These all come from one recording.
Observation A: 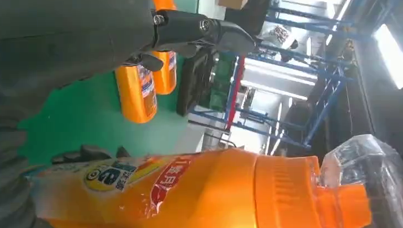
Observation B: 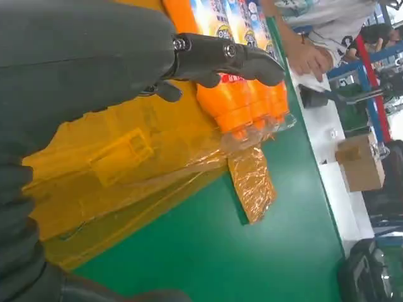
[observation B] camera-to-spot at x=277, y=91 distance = 19.7 inches.
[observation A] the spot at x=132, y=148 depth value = 24.1 inches.
